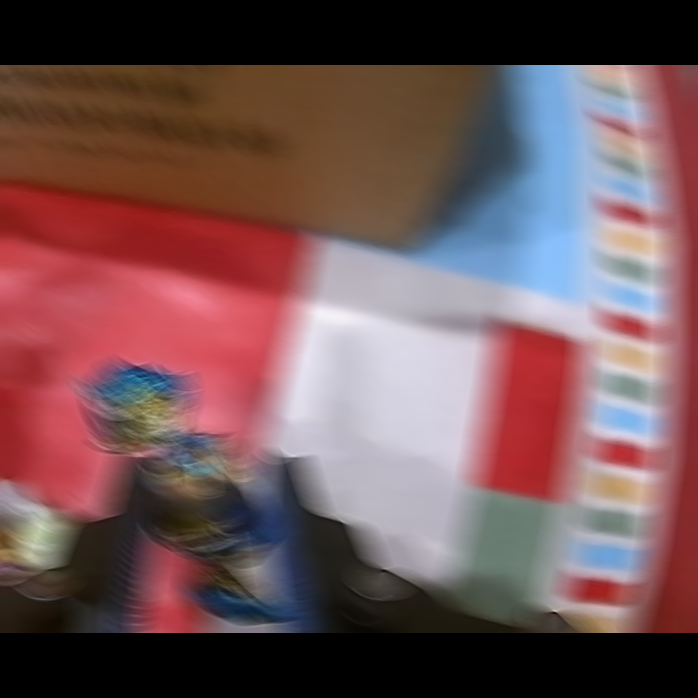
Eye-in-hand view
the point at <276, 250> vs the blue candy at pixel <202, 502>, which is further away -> point at <276, 250>
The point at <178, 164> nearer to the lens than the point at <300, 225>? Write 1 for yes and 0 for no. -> 1
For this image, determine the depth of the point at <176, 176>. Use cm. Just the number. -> 17.8
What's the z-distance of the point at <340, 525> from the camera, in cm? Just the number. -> 10.3
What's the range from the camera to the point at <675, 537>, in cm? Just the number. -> 19.6
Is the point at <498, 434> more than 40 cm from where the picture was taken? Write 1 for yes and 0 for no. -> 0
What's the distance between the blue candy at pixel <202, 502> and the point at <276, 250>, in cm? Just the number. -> 11.8
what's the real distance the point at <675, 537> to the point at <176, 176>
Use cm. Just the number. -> 22.7
